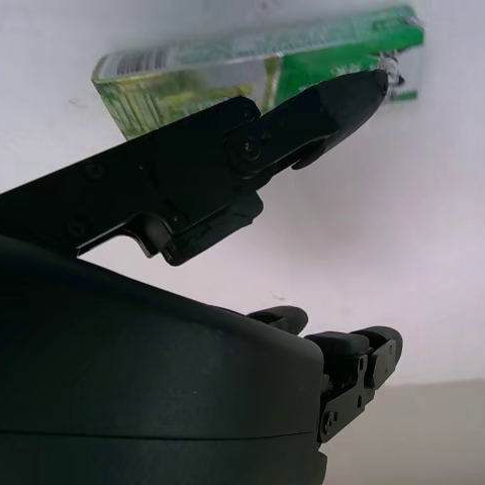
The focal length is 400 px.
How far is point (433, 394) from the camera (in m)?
0.571
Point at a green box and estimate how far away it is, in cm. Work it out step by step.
Location: (258, 62)
Edges: (103, 101), (422, 49)
Apparent size = √((422 − 103)² + (101 − 49)²) = 323 px
True size ≈ 14.2 cm
Distance from the camera = focal length × true size ÷ apparent size = 400 × 14.2 ÷ 323 = 17.6 cm
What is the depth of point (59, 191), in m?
0.070
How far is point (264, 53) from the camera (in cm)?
17.0
